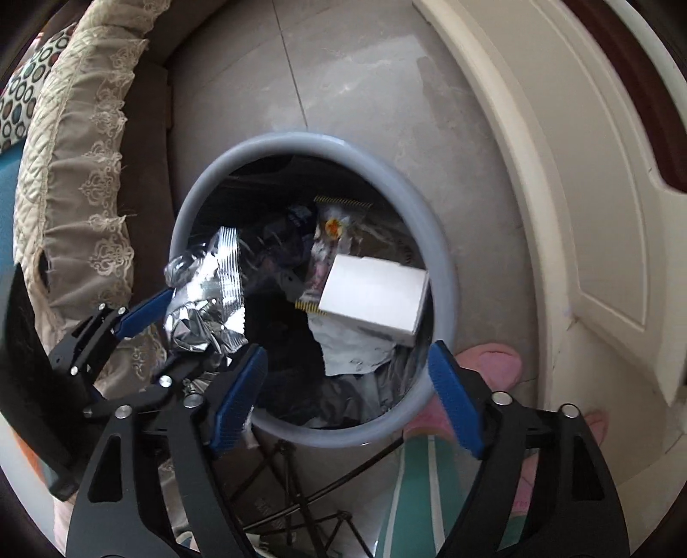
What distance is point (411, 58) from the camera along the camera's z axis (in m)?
0.299

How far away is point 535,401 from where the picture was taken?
335 mm

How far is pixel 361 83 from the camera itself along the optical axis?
336mm

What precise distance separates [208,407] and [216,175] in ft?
0.525

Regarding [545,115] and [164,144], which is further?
[164,144]

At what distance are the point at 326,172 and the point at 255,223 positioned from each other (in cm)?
8.9

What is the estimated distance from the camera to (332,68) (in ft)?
1.130

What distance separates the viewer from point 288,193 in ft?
0.679

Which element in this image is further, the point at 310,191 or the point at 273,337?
the point at 273,337

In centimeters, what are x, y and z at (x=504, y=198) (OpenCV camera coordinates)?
(21.9, -11.5, 30.6)

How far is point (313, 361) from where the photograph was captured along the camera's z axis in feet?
0.875

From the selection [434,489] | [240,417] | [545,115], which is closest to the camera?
[240,417]

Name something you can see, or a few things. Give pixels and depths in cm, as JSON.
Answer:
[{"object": "white cardboard box", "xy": [374, 301], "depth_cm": 15.8}]

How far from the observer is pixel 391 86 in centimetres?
32.3

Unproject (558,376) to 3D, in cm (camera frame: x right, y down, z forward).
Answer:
(26.7, 12.1, 23.6)

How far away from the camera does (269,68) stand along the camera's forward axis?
1.243 feet

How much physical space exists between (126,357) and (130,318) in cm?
22.7

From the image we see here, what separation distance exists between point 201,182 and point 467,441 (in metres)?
0.219
